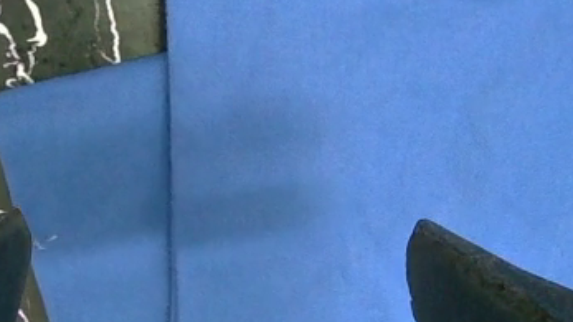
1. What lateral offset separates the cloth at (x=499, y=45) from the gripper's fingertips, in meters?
Right: 0.08 m.
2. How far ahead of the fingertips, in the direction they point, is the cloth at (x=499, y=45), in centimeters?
7 cm.
